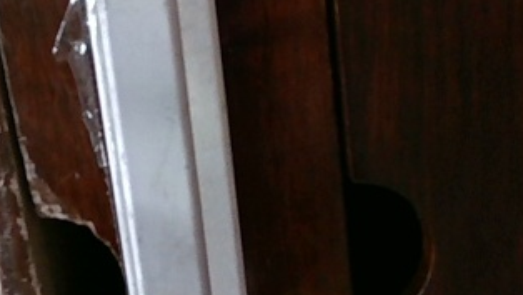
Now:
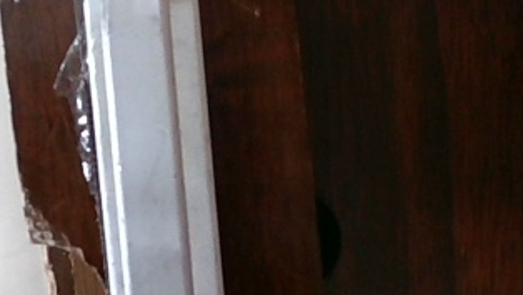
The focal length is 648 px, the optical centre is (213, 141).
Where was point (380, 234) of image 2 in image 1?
[491, 244]
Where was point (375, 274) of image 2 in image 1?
out of view
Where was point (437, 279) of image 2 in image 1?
out of view
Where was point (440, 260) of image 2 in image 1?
out of view
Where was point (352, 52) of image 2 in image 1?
out of view
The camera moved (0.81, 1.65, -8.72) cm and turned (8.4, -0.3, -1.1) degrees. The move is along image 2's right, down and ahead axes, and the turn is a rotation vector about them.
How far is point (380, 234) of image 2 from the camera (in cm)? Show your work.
In image 1: (491, 244)
Lens distortion: small
Without the rotation = (491, 244) rotated by (-8.4, 0.3, 1.1) degrees = (502, 350)
Shift in x = 502 − 380 = 122 px
Pixels from centre = 502 − 213 = 289 px
Depth = (focal length × move right − pixels from centre × move ahead) ÷ shift = (648 × 0.81 − 289 × (-8.72)) ÷ 122 = (524.88 − (-2520.08)) ÷ 122 = 3044.96 ÷ 122 = 25.0 cm
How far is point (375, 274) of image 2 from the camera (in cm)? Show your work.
In image 1: out of view, so can't triangulate
Depth by eye ≈ 24.9 cm
